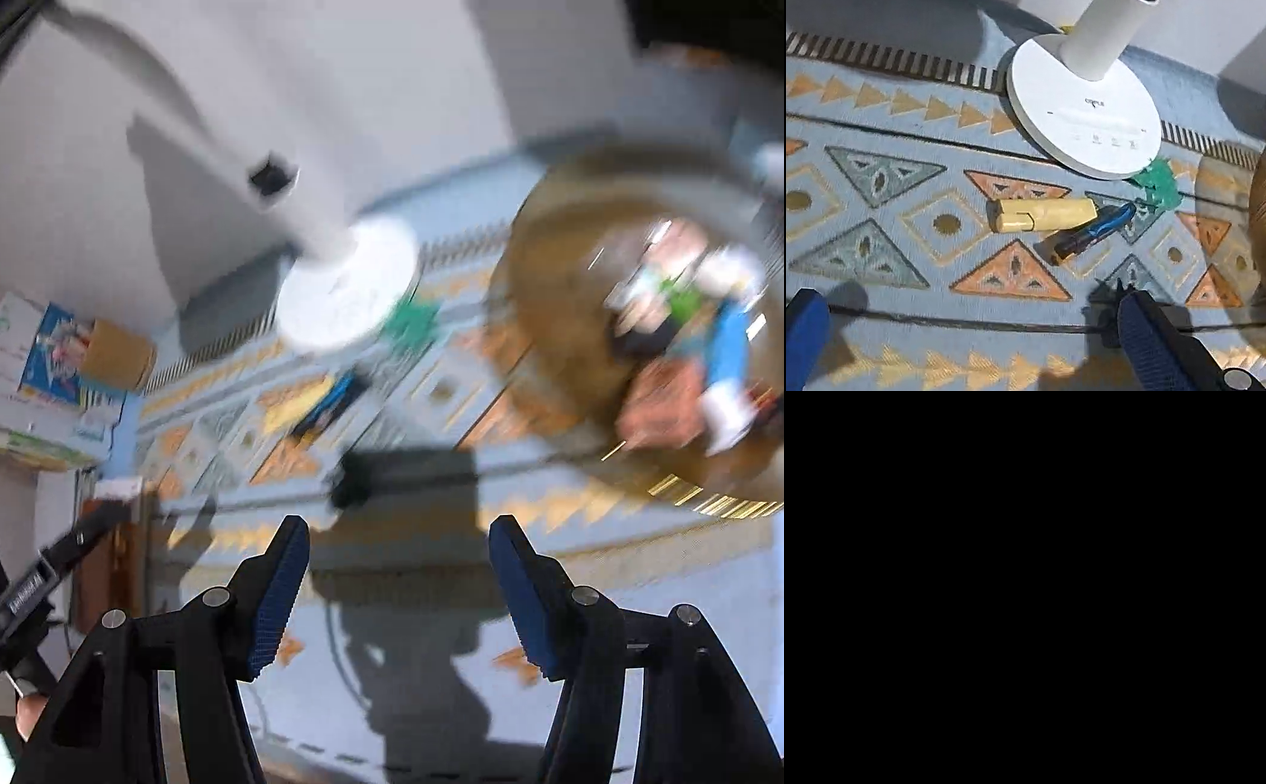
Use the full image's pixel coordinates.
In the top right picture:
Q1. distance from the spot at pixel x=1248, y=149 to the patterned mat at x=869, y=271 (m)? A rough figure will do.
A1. 0.47 metres.

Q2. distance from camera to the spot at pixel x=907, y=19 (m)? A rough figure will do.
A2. 0.34 metres.

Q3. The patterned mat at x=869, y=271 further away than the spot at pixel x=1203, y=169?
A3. No.

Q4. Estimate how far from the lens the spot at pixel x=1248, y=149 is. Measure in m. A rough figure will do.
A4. 0.48 metres.

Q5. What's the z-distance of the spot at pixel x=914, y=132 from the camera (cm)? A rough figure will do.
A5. 29 centimetres.

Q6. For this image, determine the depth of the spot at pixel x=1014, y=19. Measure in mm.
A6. 389 millimetres.

